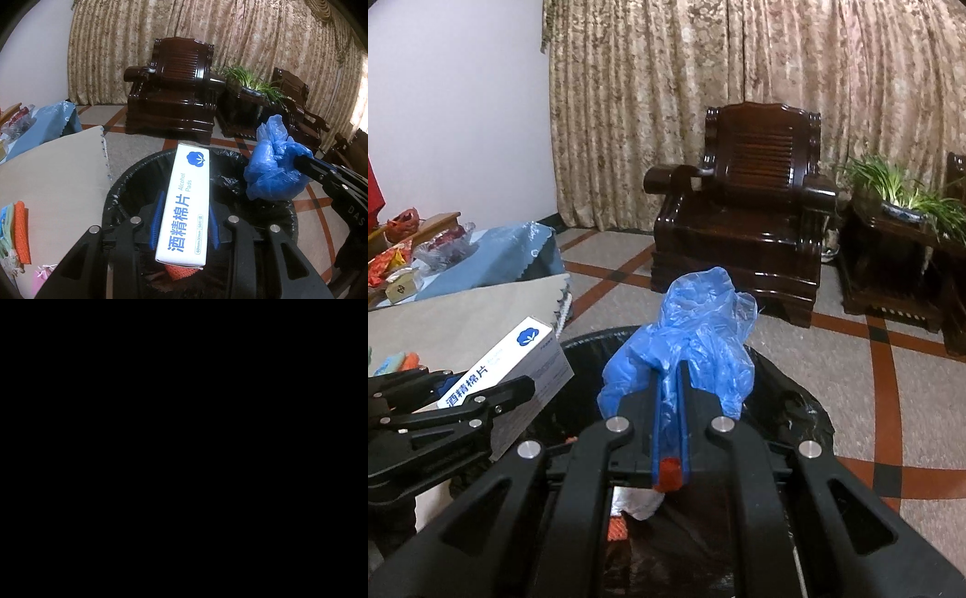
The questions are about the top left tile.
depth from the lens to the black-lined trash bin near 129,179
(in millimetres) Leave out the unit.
233
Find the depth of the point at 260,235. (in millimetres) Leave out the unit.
64
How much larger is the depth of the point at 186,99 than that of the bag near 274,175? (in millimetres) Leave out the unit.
1018
